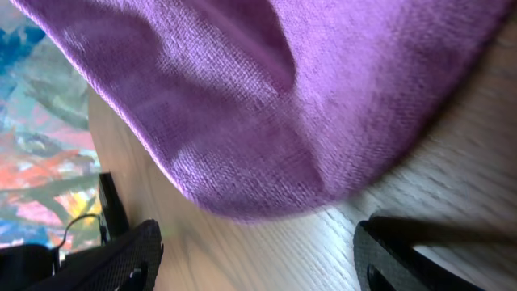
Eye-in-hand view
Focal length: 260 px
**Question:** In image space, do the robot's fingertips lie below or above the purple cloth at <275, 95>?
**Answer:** below

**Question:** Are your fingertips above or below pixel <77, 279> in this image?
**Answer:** above

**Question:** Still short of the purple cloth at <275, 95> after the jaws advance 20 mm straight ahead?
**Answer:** yep

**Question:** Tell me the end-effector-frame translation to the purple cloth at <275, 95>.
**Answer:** 8 mm to the right, 43 mm up and 39 mm forward

